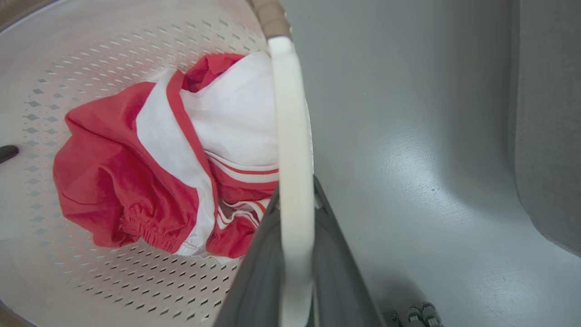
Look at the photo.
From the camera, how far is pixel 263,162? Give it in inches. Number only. 6.4
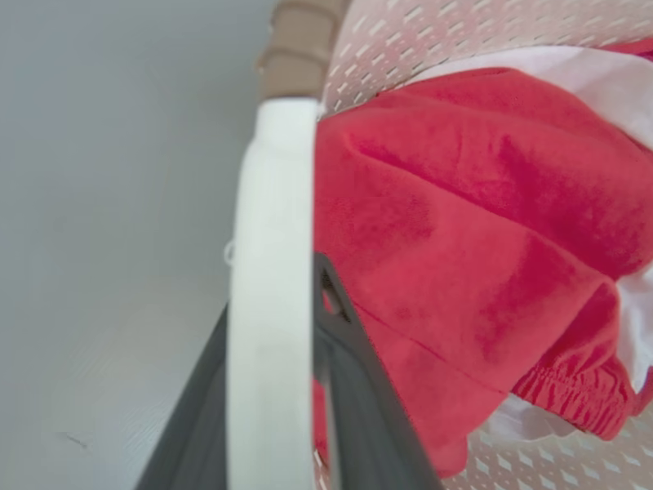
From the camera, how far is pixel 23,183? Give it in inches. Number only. 6.8
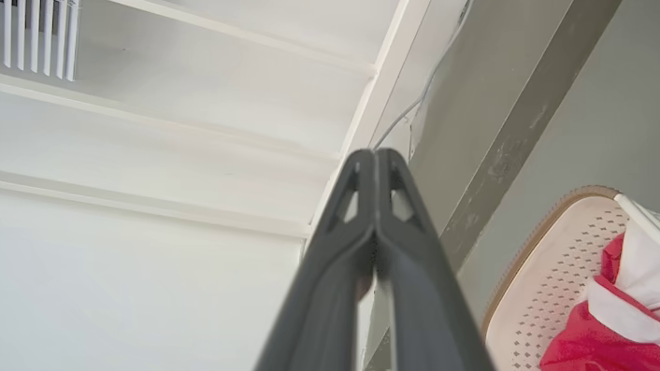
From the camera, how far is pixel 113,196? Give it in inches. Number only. 34.9
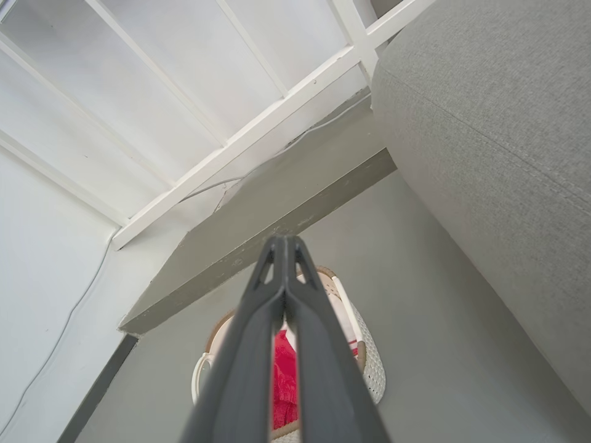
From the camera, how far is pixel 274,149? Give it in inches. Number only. 39.7
